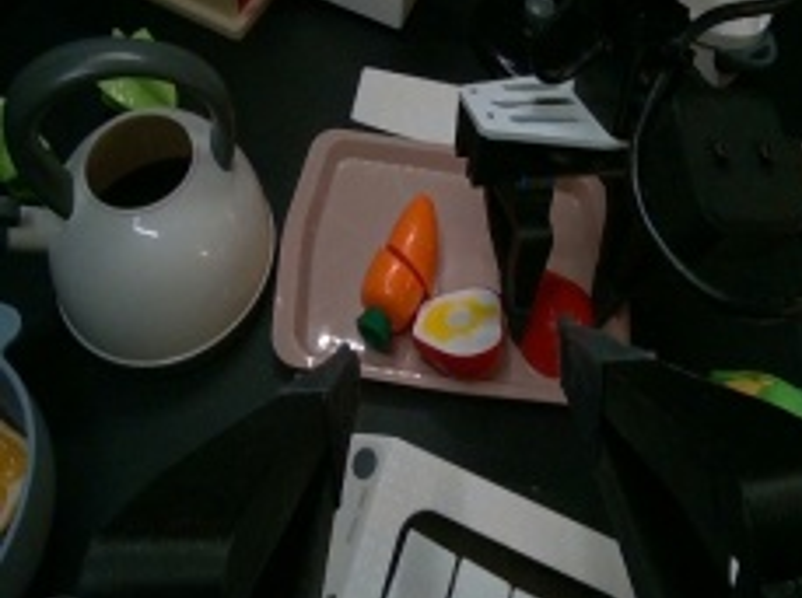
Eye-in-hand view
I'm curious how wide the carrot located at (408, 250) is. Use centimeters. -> 3.4
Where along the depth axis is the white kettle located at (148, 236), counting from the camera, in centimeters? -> 26.8
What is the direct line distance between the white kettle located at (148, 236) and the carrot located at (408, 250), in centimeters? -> 13.3
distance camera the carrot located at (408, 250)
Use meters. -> 0.318
